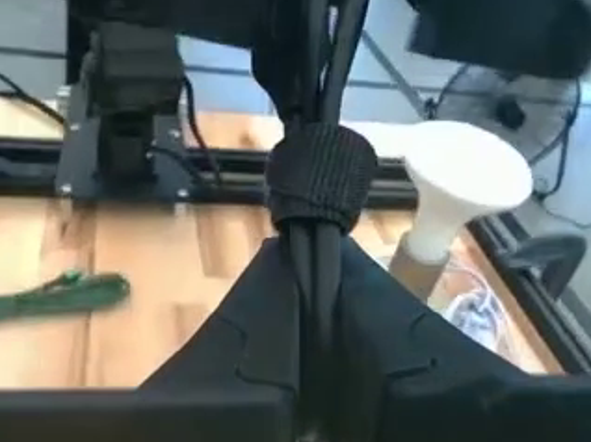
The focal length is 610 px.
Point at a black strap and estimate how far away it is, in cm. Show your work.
Location: (320, 166)
Edges: (266, 172), (370, 180)
Span in pixels = √((370 - 266)² + (180 - 172)²) = 104 px
Physical span ≈ 1.8 cm
Depth = focal length · physical span / span in pixels = 610 · 1.8 / 104 = 10.6 cm
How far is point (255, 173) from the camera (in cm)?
63.8
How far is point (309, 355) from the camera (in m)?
0.088
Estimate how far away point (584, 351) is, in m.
0.497
